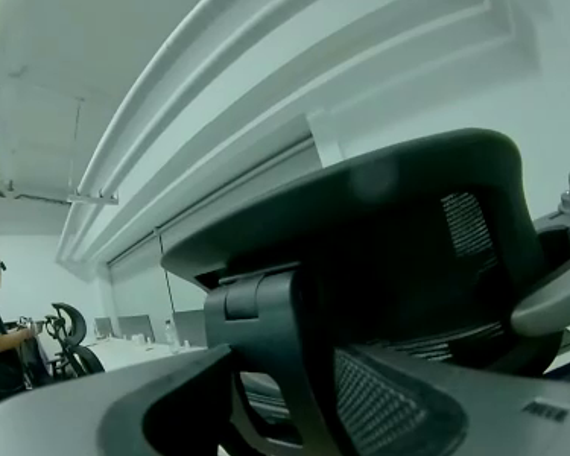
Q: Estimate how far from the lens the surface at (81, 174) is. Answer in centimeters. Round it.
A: 275
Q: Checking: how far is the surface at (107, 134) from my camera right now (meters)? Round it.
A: 1.00
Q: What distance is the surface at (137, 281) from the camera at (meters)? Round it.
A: 2.35
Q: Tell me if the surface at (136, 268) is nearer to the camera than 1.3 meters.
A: No
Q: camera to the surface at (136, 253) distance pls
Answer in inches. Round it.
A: 94
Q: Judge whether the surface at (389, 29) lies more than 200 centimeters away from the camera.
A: No
